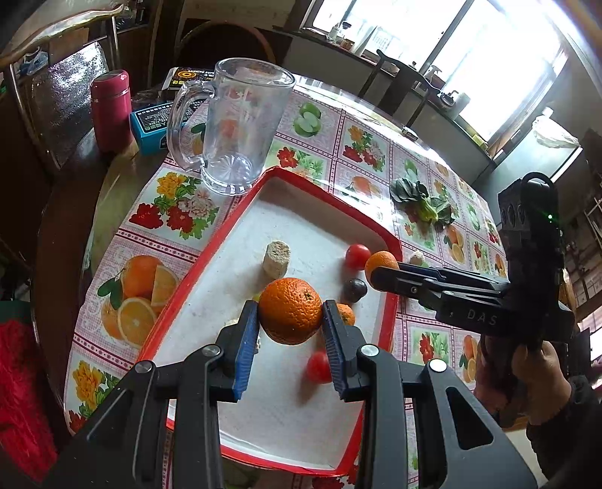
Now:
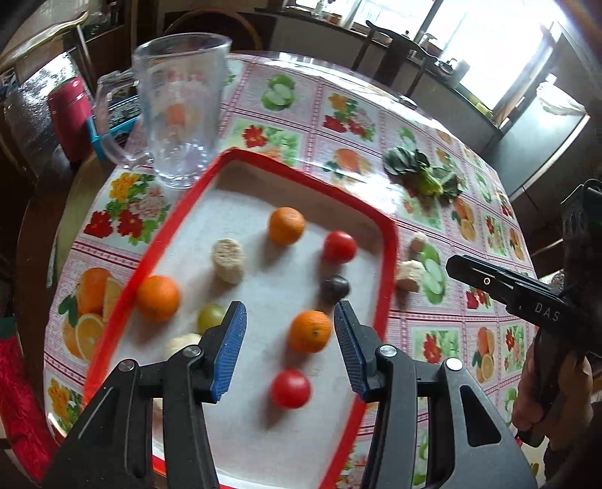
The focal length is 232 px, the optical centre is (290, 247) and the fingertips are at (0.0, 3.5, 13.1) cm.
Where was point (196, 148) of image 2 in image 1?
[240, 161]
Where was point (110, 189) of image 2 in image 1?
[156, 185]
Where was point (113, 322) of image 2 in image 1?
[169, 307]
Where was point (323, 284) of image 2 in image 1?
[346, 285]
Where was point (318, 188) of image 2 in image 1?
[341, 208]
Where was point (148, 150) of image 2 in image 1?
[202, 156]
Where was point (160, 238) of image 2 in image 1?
[217, 235]
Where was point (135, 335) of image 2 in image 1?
[187, 320]
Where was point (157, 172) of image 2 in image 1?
[204, 177]
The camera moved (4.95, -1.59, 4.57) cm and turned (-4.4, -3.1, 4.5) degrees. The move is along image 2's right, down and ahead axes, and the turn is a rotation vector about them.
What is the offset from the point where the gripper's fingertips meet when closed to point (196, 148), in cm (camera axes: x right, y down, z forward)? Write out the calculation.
Same point in image 1: (240, 161)
Lens distortion: too large to triangulate
Depth ~ 19.7 cm
Right of the camera ~ -9.0 cm
Down from the camera ~ -9.6 cm
From the fingertips = (right, down, depth) - fingertips = (-9.0, -9.6, 19.7) - (0.0, 3.5, 13.1) = (-9.0, -13.1, 6.6) cm
Between the fingers? no
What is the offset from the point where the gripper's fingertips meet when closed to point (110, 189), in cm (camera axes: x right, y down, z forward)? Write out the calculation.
Same point in image 1: (156, 185)
Lens distortion: too large to triangulate
Depth ~ 20.0 cm
Right of the camera ~ -20.6 cm
Down from the camera ~ -6.6 cm
From the fingertips = (right, down, depth) - fingertips = (-20.6, -6.6, 20.0) - (0.0, 3.5, 13.1) = (-20.6, -10.1, 6.9) cm
Between the fingers? no
